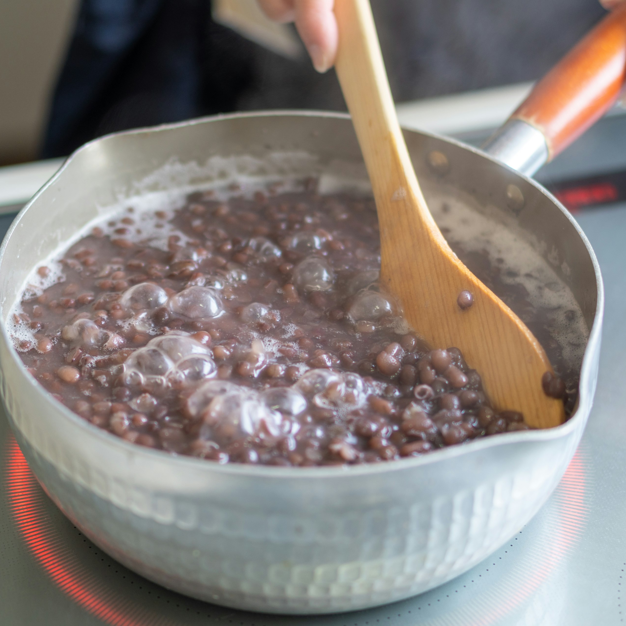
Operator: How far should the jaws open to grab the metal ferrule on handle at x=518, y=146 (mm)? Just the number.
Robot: 24
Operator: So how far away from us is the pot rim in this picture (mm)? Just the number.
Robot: 325
